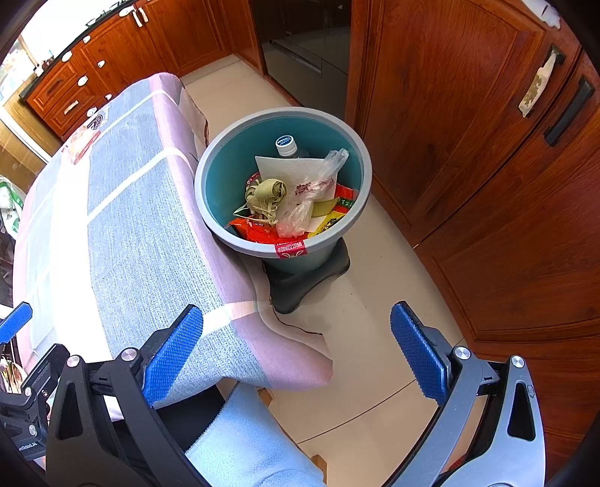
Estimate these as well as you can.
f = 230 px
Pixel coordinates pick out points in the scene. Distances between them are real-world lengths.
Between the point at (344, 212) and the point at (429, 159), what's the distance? about 21 cm
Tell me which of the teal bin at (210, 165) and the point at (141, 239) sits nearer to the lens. the point at (141, 239)
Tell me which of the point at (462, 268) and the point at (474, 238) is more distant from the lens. the point at (462, 268)
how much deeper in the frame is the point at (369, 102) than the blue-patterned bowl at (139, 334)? I don't see a blue-patterned bowl.
